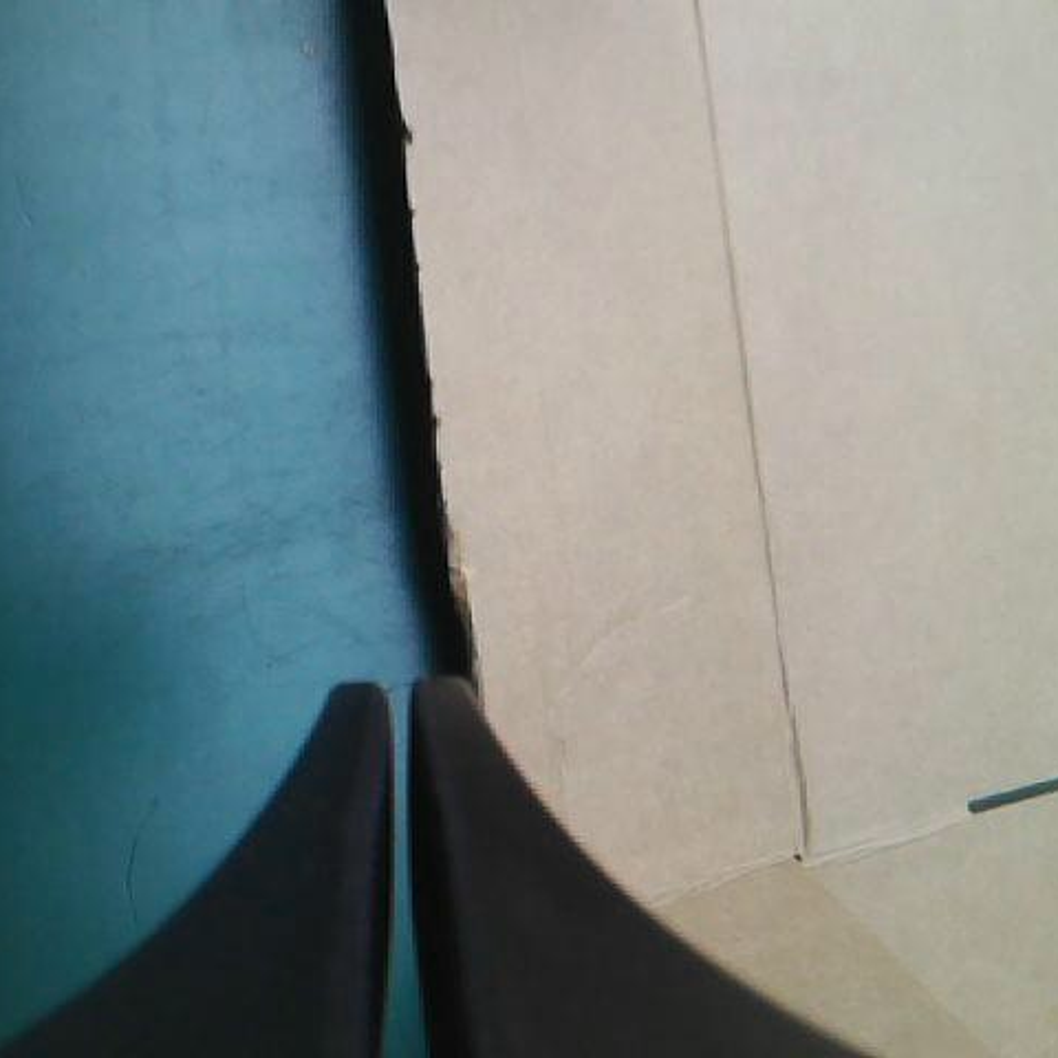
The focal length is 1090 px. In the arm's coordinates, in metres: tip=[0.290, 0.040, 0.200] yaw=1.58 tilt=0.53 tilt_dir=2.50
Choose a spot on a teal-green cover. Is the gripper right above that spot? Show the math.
Teal-green cover: pixel (29, 441)
Going straight down, the gripper lands at: (209, 650)
Gap right in the image ≈ -0.037 m
Gap up in the image ≈ 0.046 m
Image right, in the arm's axes = (cos(yaw), sin(yaw)) = (cos(1.58), sin(1.58)) = (-0.009, 1.000)
Image up, in the arm's axes = (-sin(yaw), cos(yaw)) = (-1.000, -0.009)
Move = gap right × image right + gap up × image up = -0.037 × (-0.009, 1.000) + 0.046 × (-1.000, -0.009) = (-0.046, -0.037) m
Goal = tip + move = (0.290, 0.040) + (-0.046, -0.037) = (0.244, 0.003) m
Length of the move = √((-0.046)² + (-0.037)²) = 0.059 m
Lined up (within 0.02 m)? 0.059 ≥ 0.02, so no
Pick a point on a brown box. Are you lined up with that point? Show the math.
Brown box: pixel (754, 397)
Going straight down, the gripper lands at: (209, 650)
Gap right in the image ≈ 0.148 m
Gap up in the image ≈ 0.058 m
Image right, in the arm's axes = (cos(yaw), sin(yaw)) = (cos(1.58), sin(1.58)) = (-0.009, 1.000)
Image up, in the arm's axes = (-sin(yaw), cos(yaw)) = (-1.000, -0.009)
Move = gap right × image right + gap up × image up = 0.148 × (-0.009, 1.000) + 0.058 × (-1.000, -0.009) = (-0.059, 0.147) m
Goal = tip + move = (0.290, 0.040) + (-0.059, 0.147) = (0.231, 0.187) m
Length of the move = √((-0.059)² + 0.147²) = 0.158 m
Lined up (within 0.02 m)? 0.158 ≥ 0.02, so no
